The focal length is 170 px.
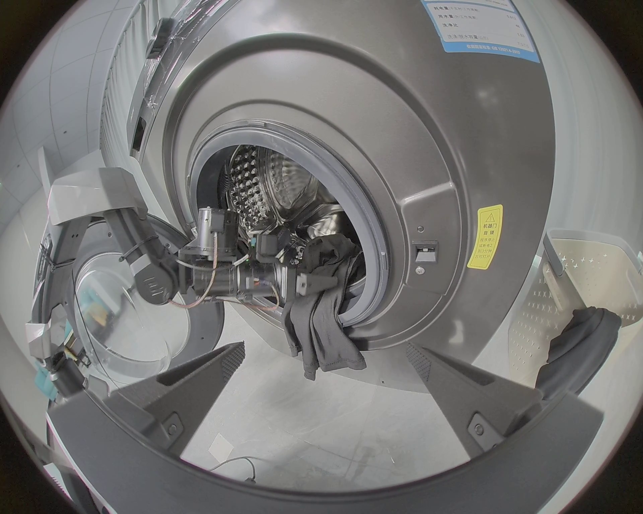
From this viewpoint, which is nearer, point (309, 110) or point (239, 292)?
point (309, 110)

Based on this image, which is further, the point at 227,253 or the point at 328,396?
the point at 328,396

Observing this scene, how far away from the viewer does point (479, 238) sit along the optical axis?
0.100 metres

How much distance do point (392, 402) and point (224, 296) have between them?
1.598 ft

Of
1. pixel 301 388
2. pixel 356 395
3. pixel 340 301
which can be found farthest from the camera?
pixel 301 388

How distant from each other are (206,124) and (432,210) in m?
0.242

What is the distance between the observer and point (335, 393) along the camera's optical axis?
43.3cm

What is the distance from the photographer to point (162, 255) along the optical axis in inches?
6.70

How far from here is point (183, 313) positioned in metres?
0.317

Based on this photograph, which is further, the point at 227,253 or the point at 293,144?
the point at 227,253

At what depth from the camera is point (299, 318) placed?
0.287 meters

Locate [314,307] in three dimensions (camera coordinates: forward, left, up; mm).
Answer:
(279, 11, -83)

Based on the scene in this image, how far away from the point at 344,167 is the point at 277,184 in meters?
0.458

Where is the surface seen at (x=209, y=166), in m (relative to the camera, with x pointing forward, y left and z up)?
(0.190, 0.149, 0.120)

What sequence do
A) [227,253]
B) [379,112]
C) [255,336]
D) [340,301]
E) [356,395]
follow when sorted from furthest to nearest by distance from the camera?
1. [255,336]
2. [356,395]
3. [340,301]
4. [227,253]
5. [379,112]

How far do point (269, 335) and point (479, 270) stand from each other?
52.8 cm

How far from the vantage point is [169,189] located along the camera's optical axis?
0.244 m

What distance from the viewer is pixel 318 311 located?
0.893ft

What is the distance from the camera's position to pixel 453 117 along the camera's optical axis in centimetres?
6.7

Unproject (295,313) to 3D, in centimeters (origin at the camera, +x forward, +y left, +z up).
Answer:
(29.2, 4.6, -9.8)

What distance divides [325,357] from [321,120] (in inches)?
12.75

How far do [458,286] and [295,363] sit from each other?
0.588 metres

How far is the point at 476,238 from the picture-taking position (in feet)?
0.334
